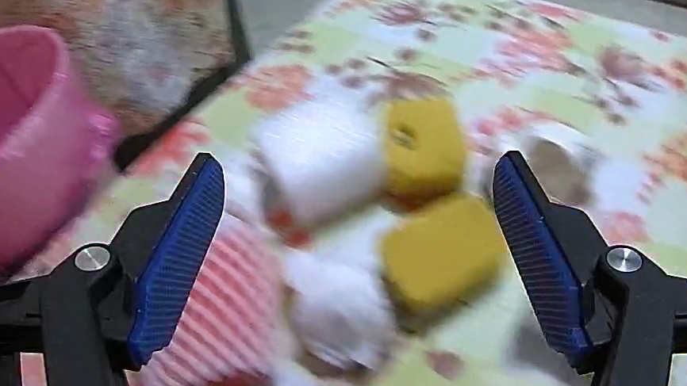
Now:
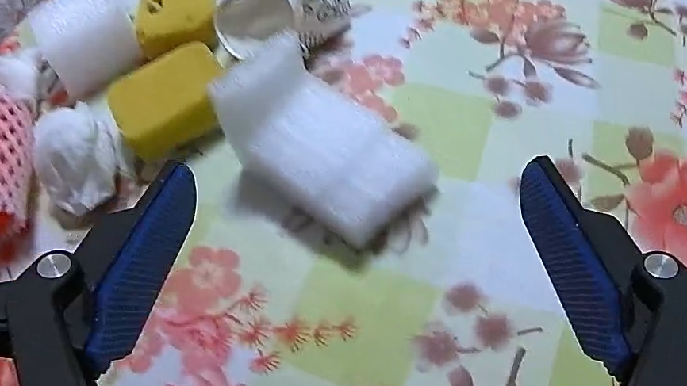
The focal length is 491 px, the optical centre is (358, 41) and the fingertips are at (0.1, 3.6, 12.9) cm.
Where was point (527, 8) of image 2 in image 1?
out of view
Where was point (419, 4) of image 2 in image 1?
[646, 156]
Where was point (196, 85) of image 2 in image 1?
[482, 247]
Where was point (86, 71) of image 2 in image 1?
[329, 204]
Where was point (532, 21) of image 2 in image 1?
out of view
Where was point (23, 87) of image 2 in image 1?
[253, 214]
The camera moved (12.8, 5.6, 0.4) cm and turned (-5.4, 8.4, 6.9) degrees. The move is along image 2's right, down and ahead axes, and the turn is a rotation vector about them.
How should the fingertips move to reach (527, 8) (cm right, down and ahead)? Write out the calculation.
Match in image 1: out of view, so can't triangulate
Depth ≈ 32.0 cm
Right of the camera ≈ 11.5 cm
Down from the camera ≈ -2.2 cm
Offset = (right, down, depth) - fingertips = (11.5, -2.2, 32.0) - (0.1, 3.6, 12.9) = (11.4, -5.8, 19.1) cm
Between the fingers? no
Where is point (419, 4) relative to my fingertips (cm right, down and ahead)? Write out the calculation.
Match in image 1: (646, 156)
Lens distortion: too large to triangulate
Depth ≈ 33.3 cm
Right of the camera = (x - centre x) × depth / focal length = (419 - 358) × 33.3 / 491 = 4.1 cm
Down from the camera = (y - centre y) × depth / focal length = (4 - 41) × 33.3 / 491 = -2.5 cm
Offset = (right, down, depth) - fingertips = (4.1, -2.5, 33.3) - (0.1, 3.6, 12.9) = (4.0, -6.1, 20.4) cm
Between the fingers? no
